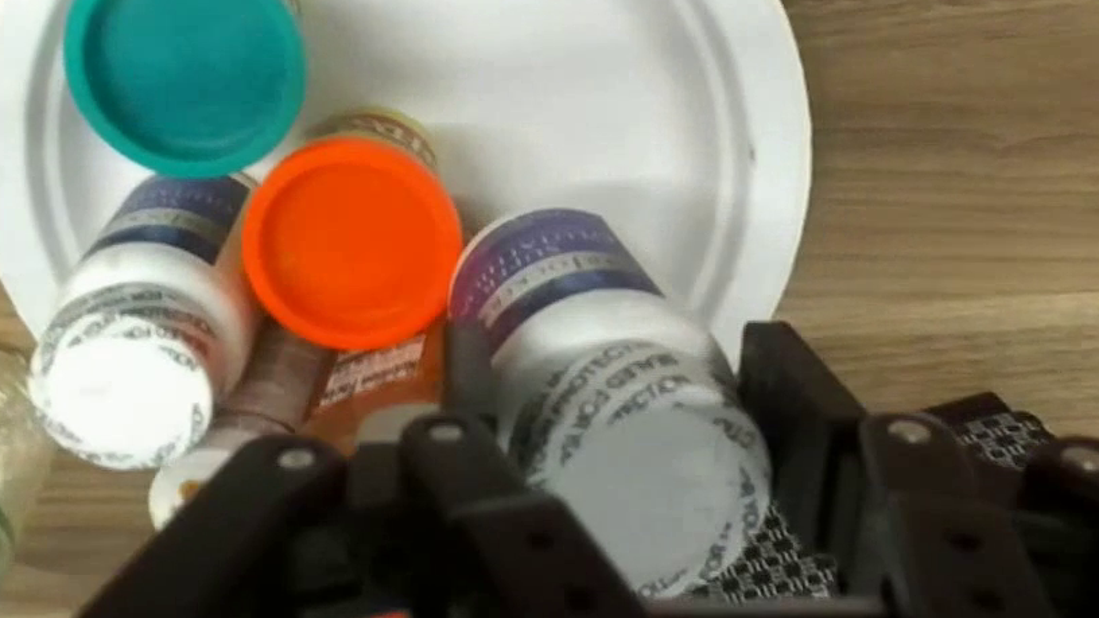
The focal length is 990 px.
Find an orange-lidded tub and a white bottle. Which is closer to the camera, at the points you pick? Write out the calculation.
Orange-lidded tub: at (354, 241), depth ≈ 22.9 cm
White bottle: at (563, 273), depth ≈ 18.4 cm
Depths: 18.4 < 22.9
Closer: white bottle
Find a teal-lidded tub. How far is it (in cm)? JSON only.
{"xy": [186, 58], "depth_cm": 21.1}
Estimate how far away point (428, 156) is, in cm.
25.9
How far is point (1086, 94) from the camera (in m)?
0.262
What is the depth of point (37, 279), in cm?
26.9
